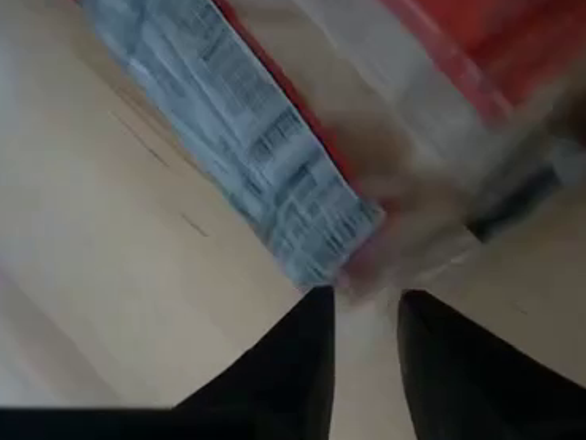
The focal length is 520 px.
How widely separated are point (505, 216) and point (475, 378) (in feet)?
0.161

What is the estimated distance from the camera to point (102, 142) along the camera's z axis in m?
0.177

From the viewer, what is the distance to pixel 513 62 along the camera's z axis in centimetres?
8.9

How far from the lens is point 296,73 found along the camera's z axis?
11.1 cm

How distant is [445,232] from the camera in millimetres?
108

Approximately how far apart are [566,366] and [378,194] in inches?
2.26

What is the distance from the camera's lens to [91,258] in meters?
0.197

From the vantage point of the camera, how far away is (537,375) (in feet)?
0.211

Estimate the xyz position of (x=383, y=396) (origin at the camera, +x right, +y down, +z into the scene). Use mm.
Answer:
(25, 48, 139)

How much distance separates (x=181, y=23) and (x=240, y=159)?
0.116 ft

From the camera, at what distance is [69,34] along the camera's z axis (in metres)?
0.174

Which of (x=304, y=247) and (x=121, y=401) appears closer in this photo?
(x=304, y=247)

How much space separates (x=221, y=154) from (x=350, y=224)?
3.9cm

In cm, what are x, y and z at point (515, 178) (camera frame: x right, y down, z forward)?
(4.4, -0.8, 9.9)

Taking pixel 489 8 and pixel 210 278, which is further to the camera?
pixel 210 278

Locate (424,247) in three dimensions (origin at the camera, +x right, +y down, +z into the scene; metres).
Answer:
(0.029, 0.006, 0.110)

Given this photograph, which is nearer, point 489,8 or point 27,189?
point 489,8

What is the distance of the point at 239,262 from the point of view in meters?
0.157

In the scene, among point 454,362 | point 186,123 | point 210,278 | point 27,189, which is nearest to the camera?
point 454,362

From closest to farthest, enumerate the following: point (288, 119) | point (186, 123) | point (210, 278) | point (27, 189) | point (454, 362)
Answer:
point (454, 362)
point (288, 119)
point (186, 123)
point (210, 278)
point (27, 189)

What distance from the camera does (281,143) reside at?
0.113 meters

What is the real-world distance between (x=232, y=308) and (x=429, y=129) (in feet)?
0.291
